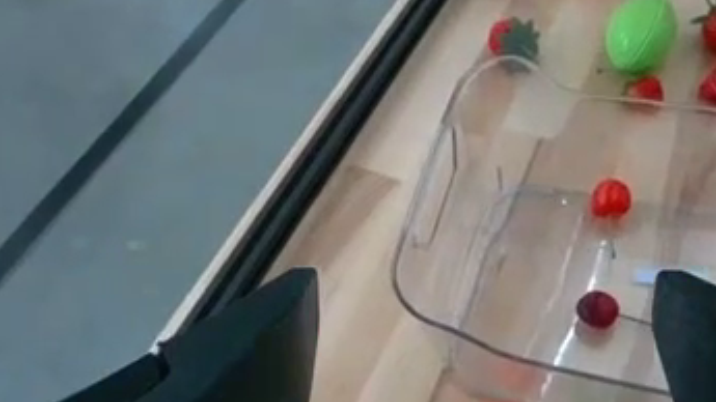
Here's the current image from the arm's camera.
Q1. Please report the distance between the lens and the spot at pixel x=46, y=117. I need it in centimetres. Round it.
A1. approx. 196 centimetres

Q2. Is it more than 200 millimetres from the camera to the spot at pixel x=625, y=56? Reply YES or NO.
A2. YES

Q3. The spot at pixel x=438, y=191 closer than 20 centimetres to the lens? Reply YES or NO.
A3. NO

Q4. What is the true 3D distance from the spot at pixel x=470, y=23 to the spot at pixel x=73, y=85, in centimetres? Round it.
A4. approx. 173 centimetres

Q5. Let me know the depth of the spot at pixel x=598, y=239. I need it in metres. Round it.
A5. approx. 0.41 metres

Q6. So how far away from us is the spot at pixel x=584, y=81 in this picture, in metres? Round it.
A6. approx. 0.49 metres

